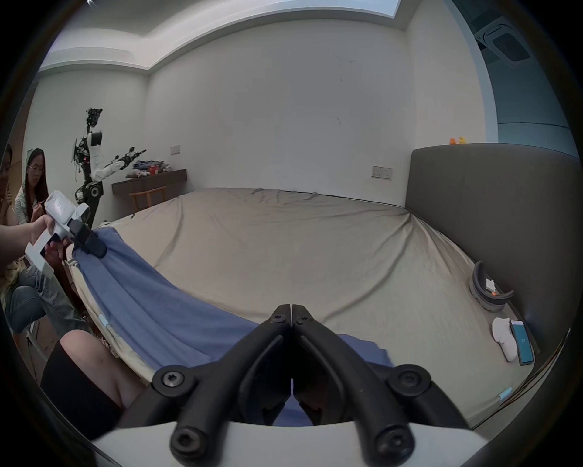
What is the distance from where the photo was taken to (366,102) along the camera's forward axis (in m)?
1.054

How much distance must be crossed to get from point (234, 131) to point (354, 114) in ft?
3.571

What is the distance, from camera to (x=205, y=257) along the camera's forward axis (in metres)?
0.485

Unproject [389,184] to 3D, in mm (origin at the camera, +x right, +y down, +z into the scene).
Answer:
(824, -421, 1273)

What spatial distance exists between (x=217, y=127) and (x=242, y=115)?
0.974 ft

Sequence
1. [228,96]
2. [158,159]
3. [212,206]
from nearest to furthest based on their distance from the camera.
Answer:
[212,206], [228,96], [158,159]

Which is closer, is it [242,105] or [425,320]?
[425,320]

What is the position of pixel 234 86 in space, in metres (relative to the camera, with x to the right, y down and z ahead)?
(-0.546, -1.419, 1.200)

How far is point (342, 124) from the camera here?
3.881ft

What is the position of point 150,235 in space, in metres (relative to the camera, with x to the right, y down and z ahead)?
(-0.624, 0.008, 0.595)

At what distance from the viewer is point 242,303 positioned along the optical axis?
332mm

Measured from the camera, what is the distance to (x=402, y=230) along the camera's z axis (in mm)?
754

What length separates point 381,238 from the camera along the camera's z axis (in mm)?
649

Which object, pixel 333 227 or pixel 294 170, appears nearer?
pixel 333 227

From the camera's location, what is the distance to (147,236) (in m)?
0.589

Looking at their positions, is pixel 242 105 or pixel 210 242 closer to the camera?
pixel 210 242

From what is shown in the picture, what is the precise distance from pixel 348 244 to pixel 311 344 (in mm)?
565

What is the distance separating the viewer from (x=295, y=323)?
81 mm

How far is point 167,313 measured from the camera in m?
0.250

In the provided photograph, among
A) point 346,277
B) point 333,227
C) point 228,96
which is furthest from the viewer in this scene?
point 228,96

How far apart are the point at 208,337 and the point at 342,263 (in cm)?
39.3

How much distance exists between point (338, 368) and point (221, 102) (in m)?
1.961

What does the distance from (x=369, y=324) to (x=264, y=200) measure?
1.024 metres
